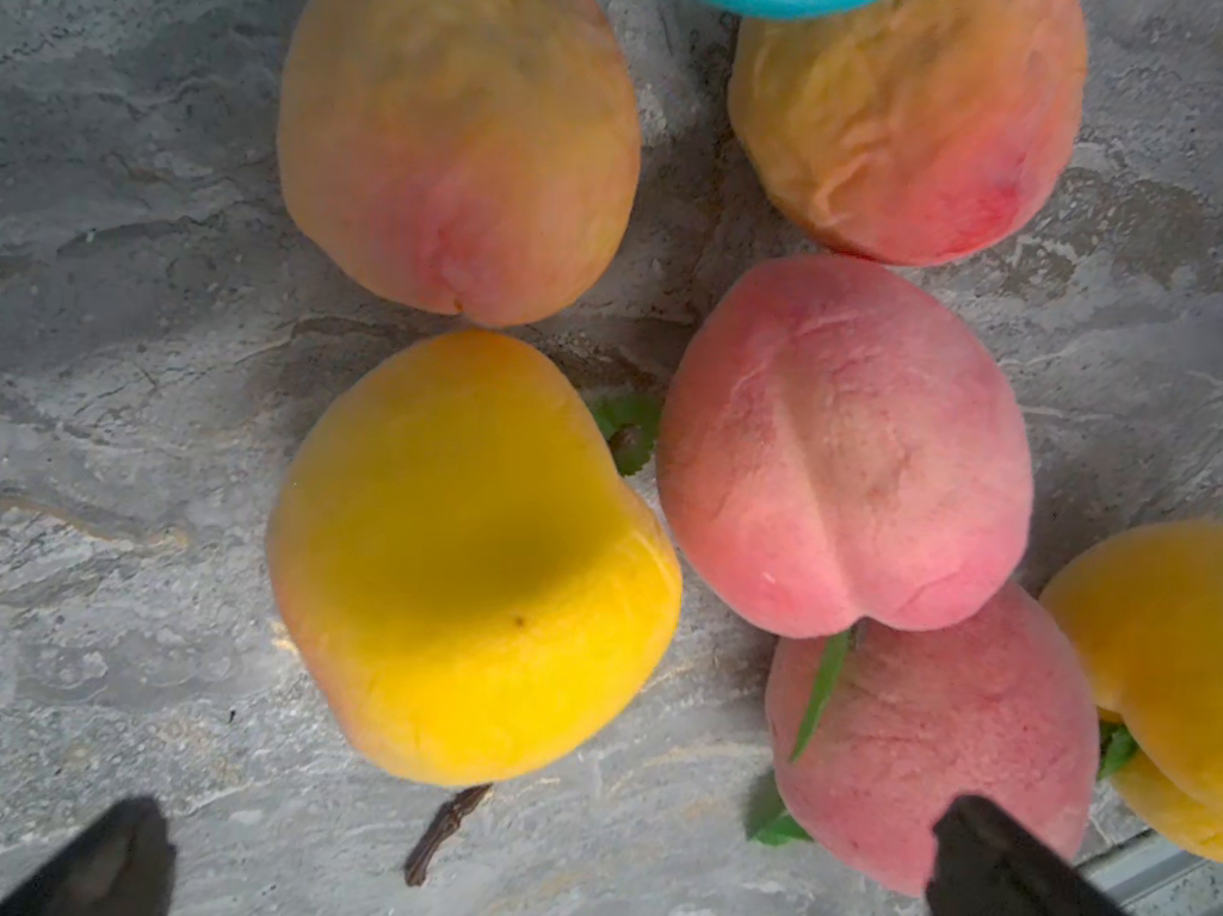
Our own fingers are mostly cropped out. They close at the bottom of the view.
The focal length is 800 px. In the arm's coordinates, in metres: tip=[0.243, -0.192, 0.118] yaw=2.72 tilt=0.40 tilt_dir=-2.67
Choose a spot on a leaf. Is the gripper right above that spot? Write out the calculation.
Leaf: pixel (834, 648)
Going straight down, the gripper lands at: (499, 681)
Offset right in the image ≈ 0.079 m
Offset up in the image ≈ -0.016 m (measured parallel to the ground, though from here the point appears above the landing spot)
Image right, in the arm's axes = (cos(yaw), sin(yaw)) = (cos(2.72), sin(2.72)) = (-0.912, 0.409)
Image up, in the arm's axes = (-sin(yaw), cos(yaw)) = (-0.409, -0.912)
Move = offset right · image right + offset up · image up = 0.079 · (-0.912, 0.409) + (-0.016) · (-0.409, -0.912) = (-0.066, 0.047) m
New position = tip + move = (0.243, -0.192) + (-0.066, 0.047) = (0.177, -0.145) m
Length of the move = √((-0.066)² + 0.047²) = 0.081 m
Lined up (within 0.02 m)? 0.081 ≥ 0.02, so no
